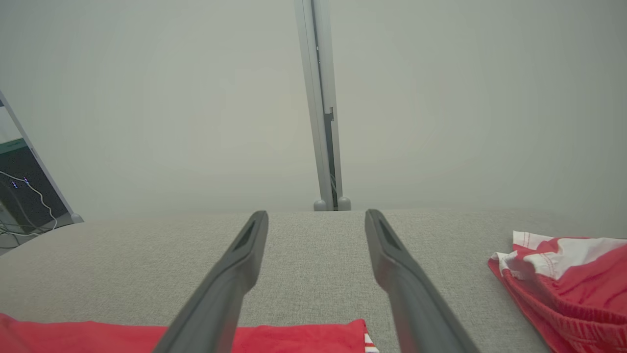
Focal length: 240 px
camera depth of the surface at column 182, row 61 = 61 cm
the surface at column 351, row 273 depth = 28 cm
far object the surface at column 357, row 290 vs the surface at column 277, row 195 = the surface at column 277, row 195
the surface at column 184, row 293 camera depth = 28 cm
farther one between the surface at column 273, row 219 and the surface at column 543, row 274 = the surface at column 273, row 219
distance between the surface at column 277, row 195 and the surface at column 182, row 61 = 43 cm
